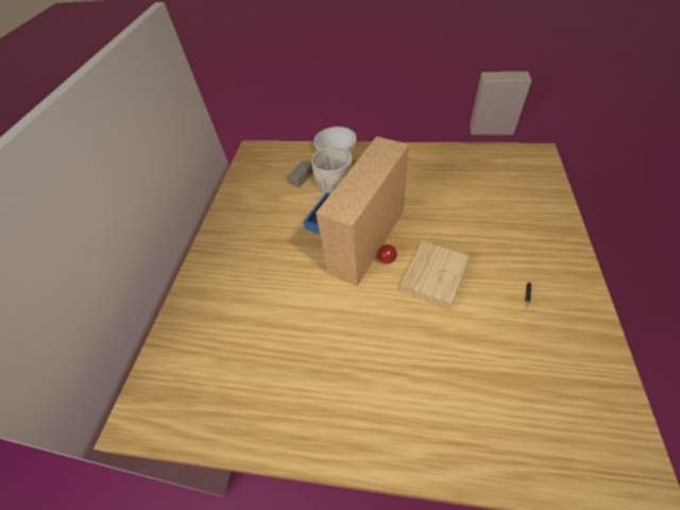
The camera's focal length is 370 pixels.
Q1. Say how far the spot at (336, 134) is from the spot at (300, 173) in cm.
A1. 17

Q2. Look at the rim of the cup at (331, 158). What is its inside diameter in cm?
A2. 9

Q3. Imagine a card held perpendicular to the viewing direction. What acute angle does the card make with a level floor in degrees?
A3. 38

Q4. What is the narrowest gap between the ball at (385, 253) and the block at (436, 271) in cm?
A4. 3

